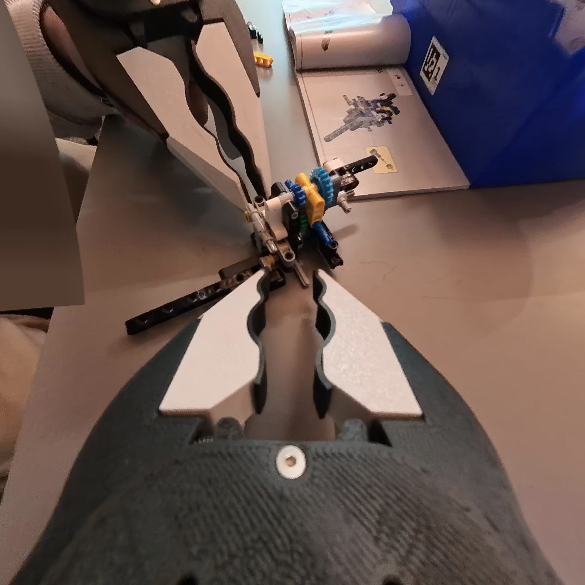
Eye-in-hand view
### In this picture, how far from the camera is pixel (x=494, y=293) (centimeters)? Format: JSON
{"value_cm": 17.9}

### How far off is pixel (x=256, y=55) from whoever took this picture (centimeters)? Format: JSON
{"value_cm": 28.2}

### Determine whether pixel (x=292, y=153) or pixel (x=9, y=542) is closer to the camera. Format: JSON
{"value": "pixel (x=9, y=542)"}

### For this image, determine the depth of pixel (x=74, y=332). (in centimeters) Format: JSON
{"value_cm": 16.1}

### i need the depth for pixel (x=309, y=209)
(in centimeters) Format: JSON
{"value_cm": 14.4}

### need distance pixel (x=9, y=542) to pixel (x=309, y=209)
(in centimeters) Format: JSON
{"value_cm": 22.6}

